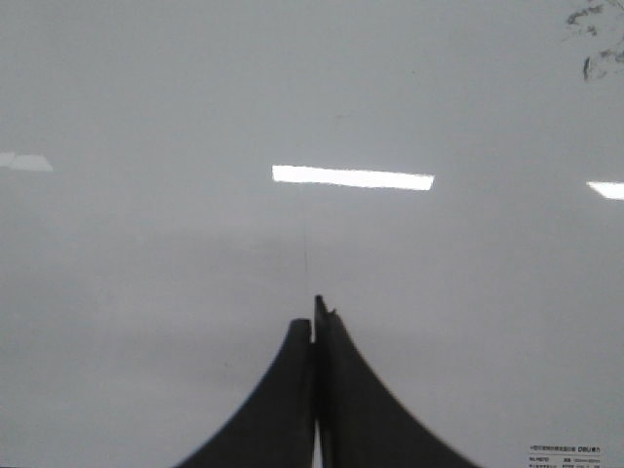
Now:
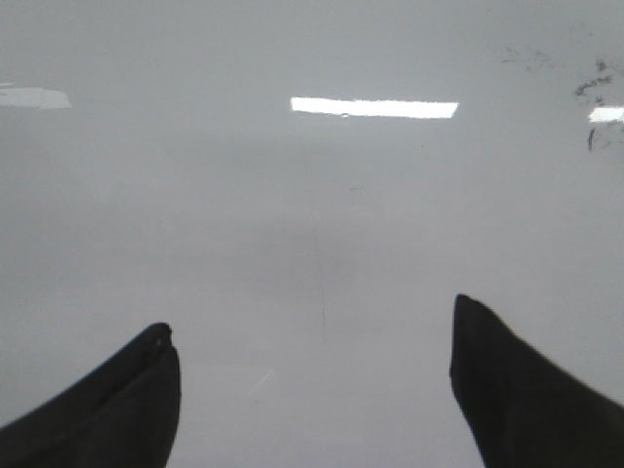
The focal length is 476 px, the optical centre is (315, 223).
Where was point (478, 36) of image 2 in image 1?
out of view
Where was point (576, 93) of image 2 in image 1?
[567, 20]
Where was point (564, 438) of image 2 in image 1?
on the gripper
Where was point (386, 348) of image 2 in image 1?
[373, 287]
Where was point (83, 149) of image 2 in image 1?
[50, 65]
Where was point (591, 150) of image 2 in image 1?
[586, 77]
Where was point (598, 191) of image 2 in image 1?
[596, 118]
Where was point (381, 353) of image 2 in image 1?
[368, 292]
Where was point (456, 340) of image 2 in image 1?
on the gripper
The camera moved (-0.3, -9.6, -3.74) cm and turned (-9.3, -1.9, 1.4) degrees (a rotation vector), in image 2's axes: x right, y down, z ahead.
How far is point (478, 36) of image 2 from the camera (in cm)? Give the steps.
In image 1: out of view, so can't triangulate
Estimated depth ~ 31.4 cm
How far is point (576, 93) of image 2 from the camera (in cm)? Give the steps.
In image 1: (567, 20)
Lens distortion: small
Corrected for the turn = (567, 20) rotated by (9.3, 1.9, -1.4) degrees = (605, -92)
Parallax in y = -92 - 93 = -185 px
Pixels from centre = -92 - 223 = -315 px
Depth = (focal length * move down - pixels from centre * move ahead) / parallax = (476 * (-9.6) - (-315) * (-3.74)) / (-185) = (-4569.6 - 1178.1) / (-185) = -5747.7 / (-185) = 31.1 cm
